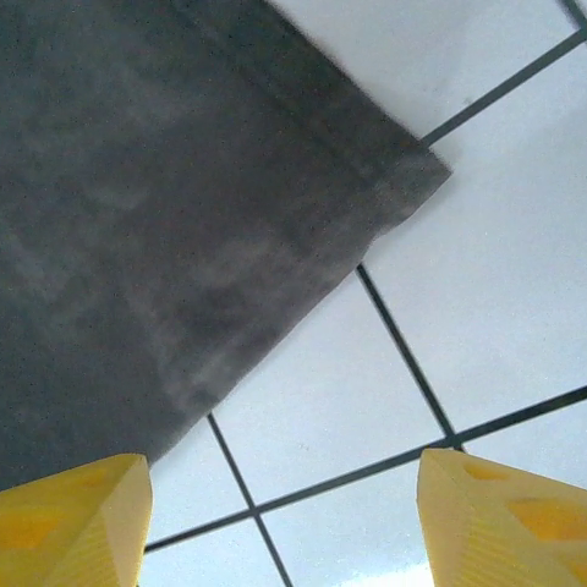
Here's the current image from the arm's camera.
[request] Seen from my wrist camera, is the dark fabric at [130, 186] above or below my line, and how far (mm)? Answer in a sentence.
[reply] In the gripper's own frame, the dark fabric's up/down displacement from the approach line is 15mm up.
